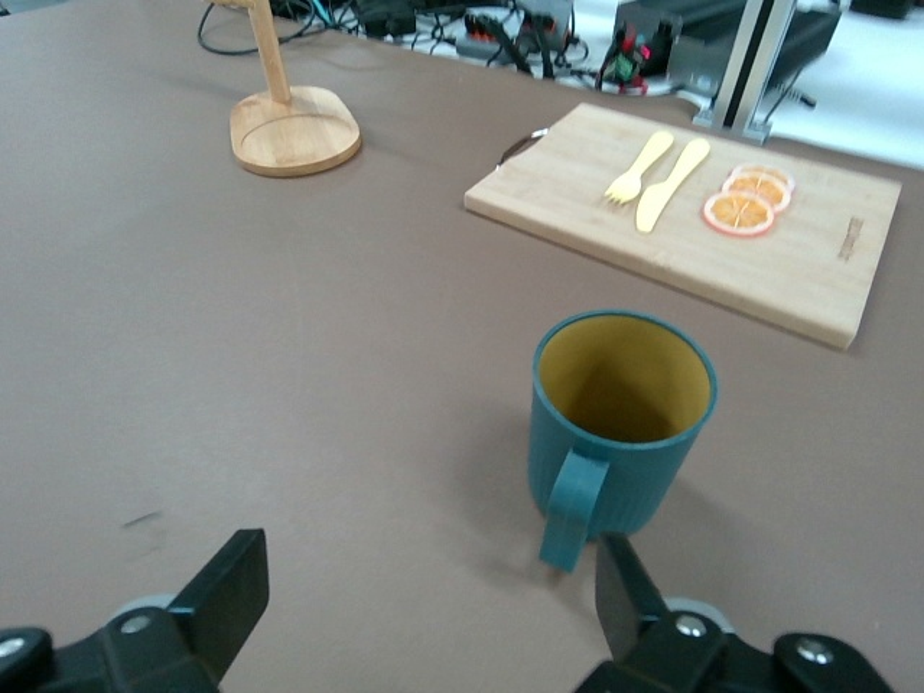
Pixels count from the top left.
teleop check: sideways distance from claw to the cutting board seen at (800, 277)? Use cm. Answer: right: 26.4 cm
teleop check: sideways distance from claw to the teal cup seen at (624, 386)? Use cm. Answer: right: 9.7 cm
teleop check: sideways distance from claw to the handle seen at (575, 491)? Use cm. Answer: right: 5.6 cm
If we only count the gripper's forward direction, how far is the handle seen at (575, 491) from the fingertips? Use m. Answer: 0.069 m
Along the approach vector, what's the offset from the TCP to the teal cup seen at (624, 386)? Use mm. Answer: 146 mm
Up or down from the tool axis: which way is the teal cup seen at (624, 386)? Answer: up
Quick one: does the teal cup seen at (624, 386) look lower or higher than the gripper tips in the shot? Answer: higher
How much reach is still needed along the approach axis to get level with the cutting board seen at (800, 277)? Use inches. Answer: 10.5 in
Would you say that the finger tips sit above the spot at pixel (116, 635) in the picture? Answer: yes
